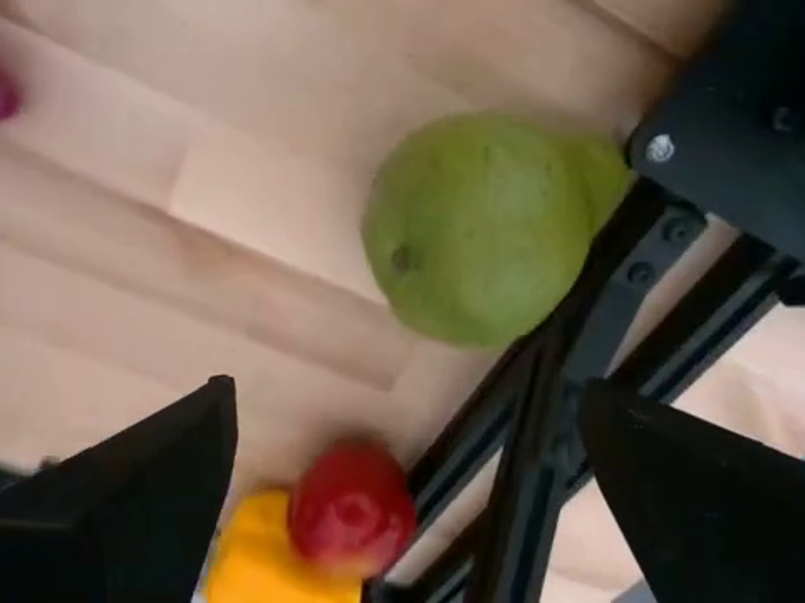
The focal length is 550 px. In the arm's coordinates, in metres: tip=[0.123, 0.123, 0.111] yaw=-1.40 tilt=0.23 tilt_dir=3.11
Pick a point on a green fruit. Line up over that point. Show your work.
Green fruit: pixel (485, 226)
Where the gripper would land: (410, 229)
Error right in the image ≈ 0.022 m
Error up in the image ≈ 0.004 m
Image right, in the arm's axes = (cos(yaw), sin(yaw)) = (cos(-1.40), sin(-1.40)) = (0.170, -0.985)
Image up, in the arm's axes = (-sin(yaw), cos(yaw)) = (0.985, 0.170)
Move = error right × image right + error up × image up = 0.022 × (0.170, -0.985) + 0.004 × (0.985, 0.170) = (0.008, -0.021) m
New position = tip + move = (0.123, 0.123) + (0.008, -0.021) = (0.131, 0.102) m
Length of the move = √(0.008² + (-0.021)²) = 0.022 m
Lined up before moving (within 0.02 m)? 0.022 ≥ 0.02, so no
